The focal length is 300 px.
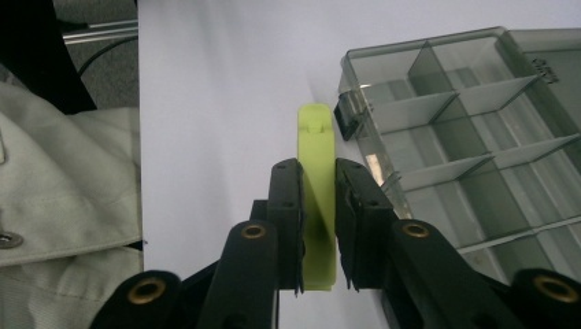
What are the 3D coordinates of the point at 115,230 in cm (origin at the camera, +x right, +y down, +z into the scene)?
(-12.2, 4.7, 20.8)

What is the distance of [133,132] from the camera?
31.8 cm

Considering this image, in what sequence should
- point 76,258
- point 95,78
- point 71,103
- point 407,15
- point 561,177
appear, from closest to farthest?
point 76,258 → point 561,177 → point 407,15 → point 71,103 → point 95,78

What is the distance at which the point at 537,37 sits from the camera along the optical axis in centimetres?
24.9

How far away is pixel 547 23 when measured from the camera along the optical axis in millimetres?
288

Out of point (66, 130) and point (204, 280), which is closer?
point (204, 280)

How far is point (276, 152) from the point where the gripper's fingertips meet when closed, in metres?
0.114

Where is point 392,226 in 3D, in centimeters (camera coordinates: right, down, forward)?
(2.4, 1.5, 7.0)

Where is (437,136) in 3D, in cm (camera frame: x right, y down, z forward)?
(11.4, -2.2, 23.0)

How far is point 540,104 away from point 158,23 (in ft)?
1.048

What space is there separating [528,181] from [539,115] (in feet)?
0.159

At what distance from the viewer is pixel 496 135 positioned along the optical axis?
0.235 meters

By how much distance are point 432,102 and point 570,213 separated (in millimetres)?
127

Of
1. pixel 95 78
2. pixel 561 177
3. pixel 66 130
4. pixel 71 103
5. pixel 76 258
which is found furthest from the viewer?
pixel 95 78

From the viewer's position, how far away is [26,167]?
189mm

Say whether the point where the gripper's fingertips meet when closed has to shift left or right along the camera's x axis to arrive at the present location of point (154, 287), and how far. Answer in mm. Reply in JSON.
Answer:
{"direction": "left", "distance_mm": 36}

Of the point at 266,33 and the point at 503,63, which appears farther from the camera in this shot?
the point at 266,33

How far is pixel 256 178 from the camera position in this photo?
0.707ft

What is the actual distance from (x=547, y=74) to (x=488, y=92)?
74mm

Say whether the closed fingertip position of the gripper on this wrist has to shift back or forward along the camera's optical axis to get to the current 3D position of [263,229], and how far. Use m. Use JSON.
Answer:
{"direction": "back", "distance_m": 0.043}

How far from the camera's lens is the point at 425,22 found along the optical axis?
0.929ft

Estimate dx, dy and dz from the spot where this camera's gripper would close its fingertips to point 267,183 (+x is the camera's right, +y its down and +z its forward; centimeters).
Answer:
(-2.5, 0.7, 10.2)

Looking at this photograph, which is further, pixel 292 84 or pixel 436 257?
pixel 292 84

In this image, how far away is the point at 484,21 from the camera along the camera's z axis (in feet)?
0.942

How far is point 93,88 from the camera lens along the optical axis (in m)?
1.000

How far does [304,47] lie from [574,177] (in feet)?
0.742

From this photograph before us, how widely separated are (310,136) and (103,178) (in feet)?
0.703
